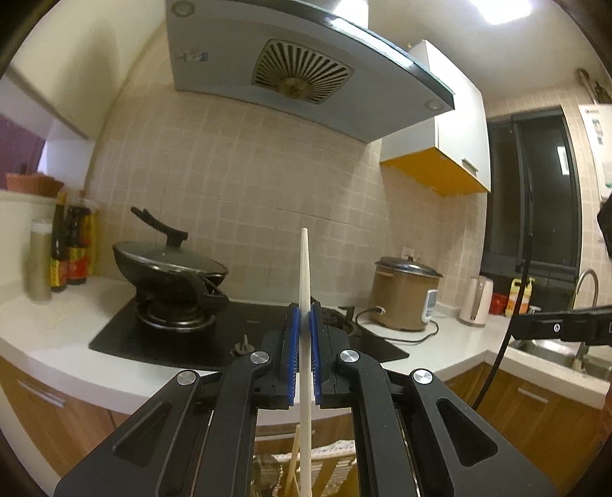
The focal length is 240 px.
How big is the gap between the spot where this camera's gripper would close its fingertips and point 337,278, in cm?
90.8

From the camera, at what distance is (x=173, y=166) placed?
2.366 feet

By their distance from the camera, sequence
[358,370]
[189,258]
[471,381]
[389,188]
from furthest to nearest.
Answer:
[389,188] → [471,381] → [189,258] → [358,370]

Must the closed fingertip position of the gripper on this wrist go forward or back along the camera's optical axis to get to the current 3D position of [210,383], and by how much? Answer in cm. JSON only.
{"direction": "back", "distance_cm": 6.0}

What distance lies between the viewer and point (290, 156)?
88.8cm

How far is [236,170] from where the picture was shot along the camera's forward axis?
81.5 cm

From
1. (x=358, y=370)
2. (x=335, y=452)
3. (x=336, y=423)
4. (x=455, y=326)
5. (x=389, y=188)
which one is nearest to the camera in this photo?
(x=358, y=370)

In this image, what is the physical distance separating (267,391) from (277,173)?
88.7cm

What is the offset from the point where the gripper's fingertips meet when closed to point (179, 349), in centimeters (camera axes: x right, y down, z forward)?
(-24.4, 15.2, 25.1)

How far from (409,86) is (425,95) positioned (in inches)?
2.46

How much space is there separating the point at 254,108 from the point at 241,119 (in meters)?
0.08

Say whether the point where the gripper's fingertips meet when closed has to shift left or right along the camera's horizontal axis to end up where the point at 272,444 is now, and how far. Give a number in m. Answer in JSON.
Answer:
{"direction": "left", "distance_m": 0.058}

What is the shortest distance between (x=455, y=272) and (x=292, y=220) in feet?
3.10

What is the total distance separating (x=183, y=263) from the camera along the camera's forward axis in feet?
1.40

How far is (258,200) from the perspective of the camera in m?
0.86

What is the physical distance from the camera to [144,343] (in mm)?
352

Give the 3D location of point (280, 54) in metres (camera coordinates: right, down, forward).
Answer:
(-0.077, -0.597, 0.519)

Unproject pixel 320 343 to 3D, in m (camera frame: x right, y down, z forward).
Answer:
(0.006, 0.036, 0.088)

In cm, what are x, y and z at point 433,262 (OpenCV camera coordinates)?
(77.6, 5.3, 127.9)

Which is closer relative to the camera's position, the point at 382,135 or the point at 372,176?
the point at 382,135

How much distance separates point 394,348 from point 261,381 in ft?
1.99

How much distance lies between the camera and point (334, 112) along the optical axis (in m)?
0.84

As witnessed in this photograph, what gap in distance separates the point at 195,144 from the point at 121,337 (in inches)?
27.52

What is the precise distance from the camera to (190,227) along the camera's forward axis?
2.536 feet

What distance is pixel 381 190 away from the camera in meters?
1.07

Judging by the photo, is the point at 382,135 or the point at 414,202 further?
the point at 414,202

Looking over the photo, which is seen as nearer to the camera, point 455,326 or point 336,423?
point 336,423
